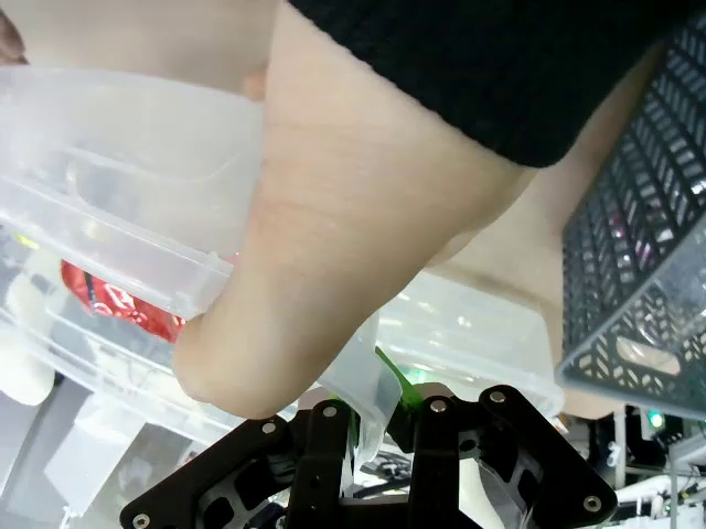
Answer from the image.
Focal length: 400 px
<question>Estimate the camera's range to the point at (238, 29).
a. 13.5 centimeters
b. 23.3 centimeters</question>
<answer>b</answer>
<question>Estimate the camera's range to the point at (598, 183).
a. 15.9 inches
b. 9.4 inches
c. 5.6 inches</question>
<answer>b</answer>
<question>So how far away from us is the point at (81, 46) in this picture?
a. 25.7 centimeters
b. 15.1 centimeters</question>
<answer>a</answer>
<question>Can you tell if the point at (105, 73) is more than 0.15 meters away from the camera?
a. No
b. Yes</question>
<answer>b</answer>
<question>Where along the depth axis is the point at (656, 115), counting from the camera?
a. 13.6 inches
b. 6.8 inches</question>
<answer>b</answer>
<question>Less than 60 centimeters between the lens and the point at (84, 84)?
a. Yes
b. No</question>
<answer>a</answer>
